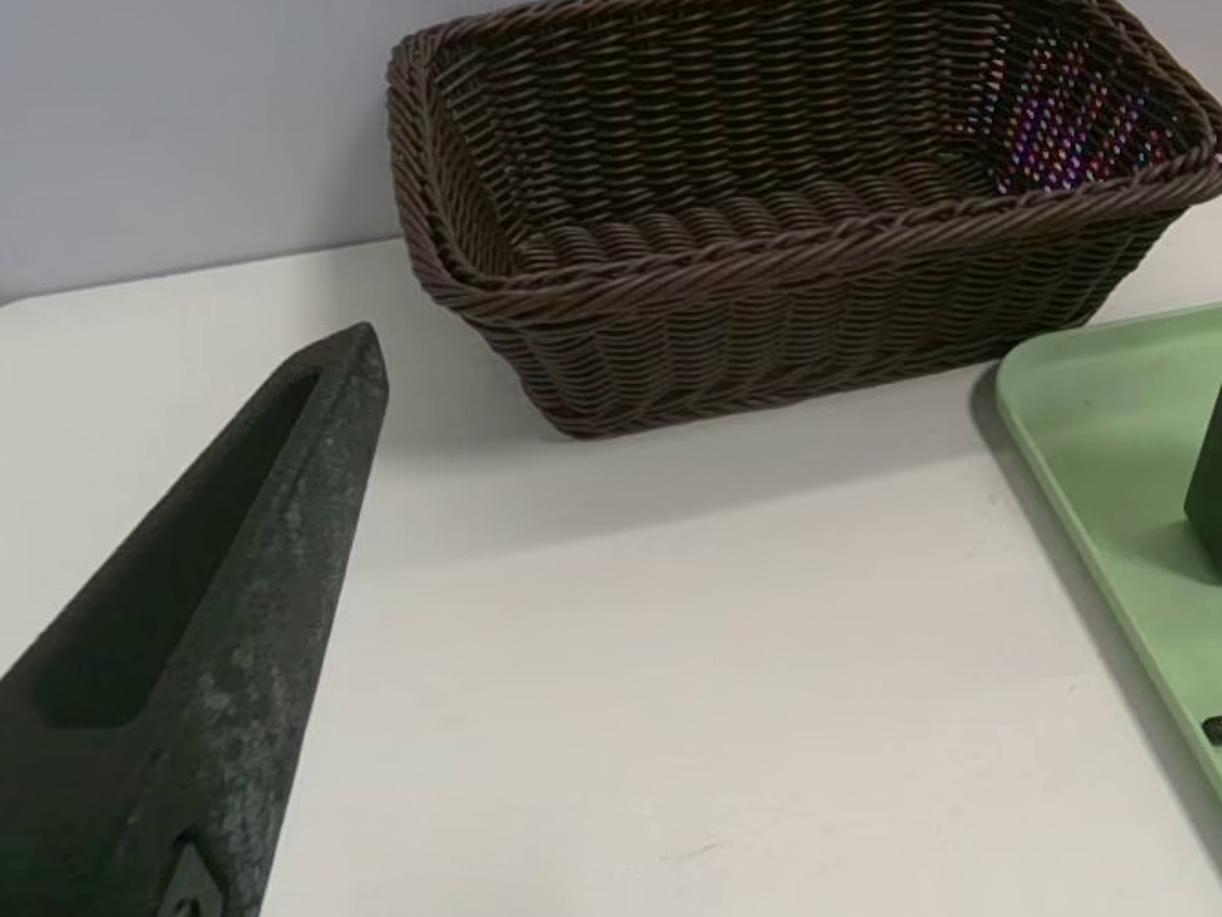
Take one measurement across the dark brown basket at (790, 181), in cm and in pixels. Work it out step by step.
Actual size ≈ 29.1 cm
Edge pixels: (410, 249), (1213, 101)
Size in the image = √((1213 - 410)² + (249 - 101)²) = 817 px
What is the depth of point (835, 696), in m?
0.370
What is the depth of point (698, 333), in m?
0.409
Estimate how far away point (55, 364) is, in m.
0.511
